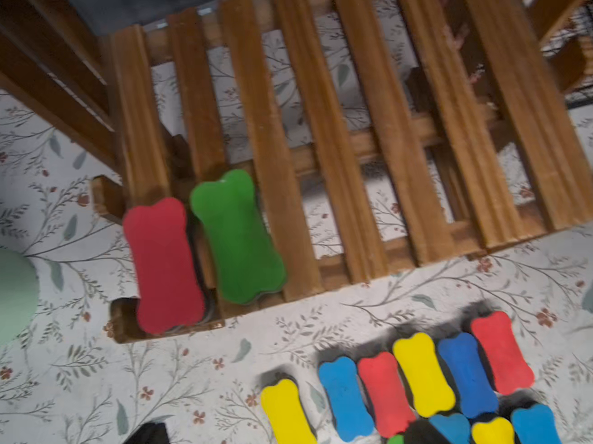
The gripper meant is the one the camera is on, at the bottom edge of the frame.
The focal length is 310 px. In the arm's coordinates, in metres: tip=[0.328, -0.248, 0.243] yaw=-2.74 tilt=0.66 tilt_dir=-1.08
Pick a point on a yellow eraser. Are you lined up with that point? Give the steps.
Yellow eraser: at (279, 397)
Going straight down, the gripper lands at: (296, 359)
Offset right in the picture ~ -0.016 m
Offset up in the picture ~ -0.031 m
Picture right, in the arm's axes = (cos(yaw), sin(yaw)) = (cos(-2.74), sin(-2.74)) = (-0.920, -0.391)
Picture up, in the arm's axes = (-sin(yaw), cos(yaw)) = (0.391, -0.920)
Move = offset right * picture right + offset up * picture up = -0.016 * (-0.920, -0.391) + (-0.031) * (0.391, -0.920) = (0.003, 0.035) m
Target = tip + move = (0.328, -0.248) + (0.003, 0.035) = (0.331, -0.213) m
Distance to move = sqrt(0.003**2 + 0.035**2) = 0.035 m
Lined up (within 0.02 m)? 0.035 >= 0.02, so no
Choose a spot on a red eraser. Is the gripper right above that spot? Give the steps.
Red eraser: at (171, 306)
Going straight down, the gripper lands at: (296, 359)
Offset right in the picture ~ -0.064 m
Offset up in the picture ~ 0.042 m
Picture right, in the arm's axes = (cos(yaw), sin(yaw)) = (cos(-2.74), sin(-2.74)) = (-0.920, -0.391)
Picture up, in the arm's axes = (-sin(yaw), cos(yaw)) = (0.391, -0.920)
Move = offset right * picture right + offset up * picture up = -0.064 * (-0.920, -0.391) + 0.042 * (0.391, -0.920) = (0.075, -0.014) m
Target = tip + move = (0.328, -0.248) + (0.075, -0.014) = (0.403, -0.262) m
Distance to move = sqrt(0.075**2 + (-0.014)**2) = 0.076 m
Lined up (within 0.02 m)? 0.076 >= 0.02, so no
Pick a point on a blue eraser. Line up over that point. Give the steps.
Blue eraser: at (337, 374)
Going straight down, the gripper lands at: (296, 359)
Offset right in the picture ~ 0.041 m
Offset up in the picture ~ -0.011 m
Picture right, in the arm's axes = (cos(yaw), sin(yaw)) = (cos(-2.74), sin(-2.74)) = (-0.920, -0.391)
Picture up, in the arm's axes = (-sin(yaw), cos(yaw)) = (0.391, -0.920)
Move = offset right * picture right + offset up * picture up = 0.041 * (-0.920, -0.391) + (-0.011) * (0.391, -0.920) = (-0.042, -0.006) m
Target = tip + move = (0.328, -0.248) + (-0.042, -0.006) = (0.286, -0.254) m
Distance to move = sqrt((-0.042)**2 + (-0.006)**2) = 0.042 m
Already lined up (within 0.02 m)? 0.042 >= 0.02, so no
